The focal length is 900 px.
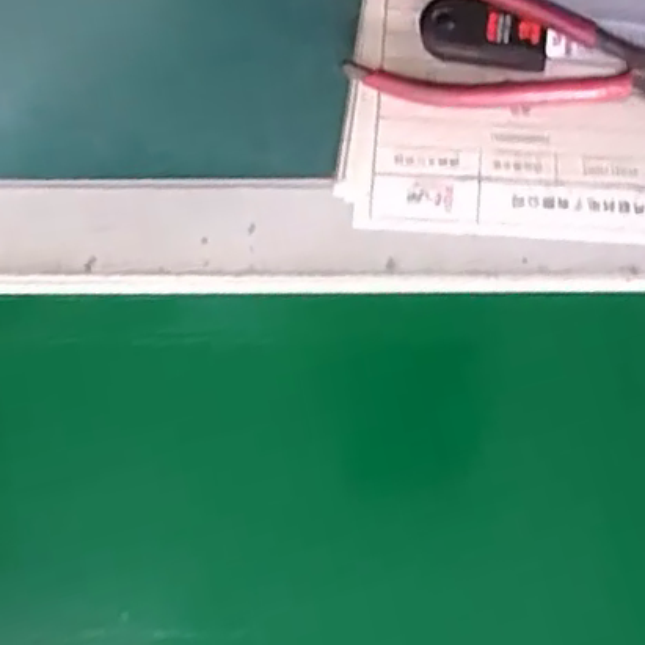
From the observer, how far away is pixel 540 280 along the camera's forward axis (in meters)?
0.33

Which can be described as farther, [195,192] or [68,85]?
[68,85]

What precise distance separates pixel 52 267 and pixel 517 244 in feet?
0.56

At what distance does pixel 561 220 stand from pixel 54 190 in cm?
19.1

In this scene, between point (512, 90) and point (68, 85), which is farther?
point (68, 85)

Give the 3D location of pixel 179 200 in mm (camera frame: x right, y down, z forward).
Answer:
(-53, -47, 346)

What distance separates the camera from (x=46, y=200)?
1.156ft

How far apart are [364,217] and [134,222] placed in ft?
0.28

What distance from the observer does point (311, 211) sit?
1.108 feet

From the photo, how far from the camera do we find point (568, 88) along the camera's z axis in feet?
1.03

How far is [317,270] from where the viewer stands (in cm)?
33.3

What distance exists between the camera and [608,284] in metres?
0.32

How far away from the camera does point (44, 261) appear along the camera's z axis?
0.35m

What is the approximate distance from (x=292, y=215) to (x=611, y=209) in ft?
0.39

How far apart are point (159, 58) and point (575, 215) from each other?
285mm

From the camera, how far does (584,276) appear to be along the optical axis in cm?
32.4

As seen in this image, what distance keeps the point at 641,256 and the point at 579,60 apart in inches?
3.07

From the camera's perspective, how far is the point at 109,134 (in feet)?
1.68

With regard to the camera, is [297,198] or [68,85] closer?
[297,198]

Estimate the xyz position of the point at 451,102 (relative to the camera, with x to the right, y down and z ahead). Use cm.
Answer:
(4.9, -8.3, 32.9)

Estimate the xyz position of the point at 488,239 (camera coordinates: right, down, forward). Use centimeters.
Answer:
(6.2, -3.1, 32.8)
